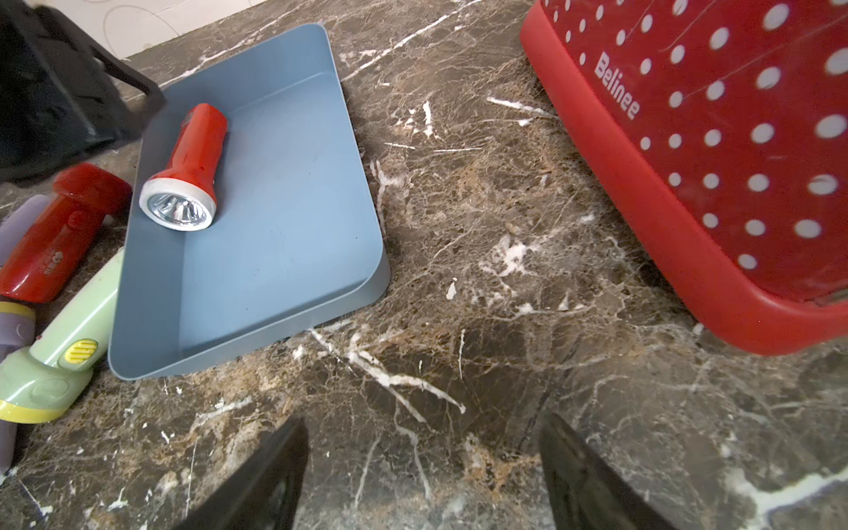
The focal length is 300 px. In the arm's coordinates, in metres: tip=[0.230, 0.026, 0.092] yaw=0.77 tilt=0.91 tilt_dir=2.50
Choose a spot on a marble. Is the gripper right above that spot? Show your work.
Marble: at (528, 313)
Going straight down, the gripper lands at: (455, 422)
Offset right in the picture: about 0.048 m
Offset up in the picture: about 0.058 m
Picture right, in the arm's axes = (cos(yaw), sin(yaw)) = (cos(0.77), sin(0.77)) = (0.718, 0.696)
Picture up, in the arm's axes = (-sin(yaw), cos(yaw)) = (-0.696, 0.718)
Move = offset right * picture right + offset up * picture up = 0.048 * (0.718, 0.696) + 0.058 * (-0.696, 0.718) = (-0.006, 0.075) m
New position = tip + move = (0.230, 0.026) + (-0.006, 0.075) = (0.224, 0.101) m
Distance to move = sqrt((-0.006)^2 + 0.075^2) = 0.075 m
Lined up (within 0.02 m)? 0.075 >= 0.02, so no
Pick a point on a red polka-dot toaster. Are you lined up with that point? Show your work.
Red polka-dot toaster: at (699, 94)
Going straight down, the gripper lands at: (455, 422)
Offset right in the picture: about 0.118 m
Offset up in the picture: about 0.120 m
Picture right, in the arm's axes = (cos(yaw), sin(yaw)) = (cos(0.77), sin(0.77)) = (0.718, 0.696)
Picture up, in the arm's axes = (-sin(yaw), cos(yaw)) = (-0.696, 0.718)
Move = offset right * picture right + offset up * picture up = 0.118 * (0.718, 0.696) + 0.120 * (-0.696, 0.718) = (0.001, 0.168) m
New position = tip + move = (0.230, 0.026) + (0.001, 0.168) = (0.231, 0.194) m
Distance to move = sqrt(0.001^2 + 0.168^2) = 0.168 m
Lined up (within 0.02 m)? 0.168 >= 0.02, so no
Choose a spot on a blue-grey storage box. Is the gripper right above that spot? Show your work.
Blue-grey storage box: at (222, 289)
Going straight down, the gripper lands at: (455, 422)
Offset right in the picture: about -0.182 m
Offset up in the picture: about 0.086 m
Picture right, in the arm's axes = (cos(yaw), sin(yaw)) = (cos(0.77), sin(0.77)) = (0.718, 0.696)
Picture up, in the arm's axes = (-sin(yaw), cos(yaw)) = (-0.696, 0.718)
Move = offset right * picture right + offset up * picture up = -0.182 * (0.718, 0.696) + 0.086 * (-0.696, 0.718) = (-0.191, -0.065) m
New position = tip + move = (0.230, 0.026) + (-0.191, -0.065) = (0.039, -0.039) m
Distance to move = sqrt((-0.191)^2 + (-0.065)^2) = 0.202 m
Lined up (within 0.02 m)? 0.202 >= 0.02, so no
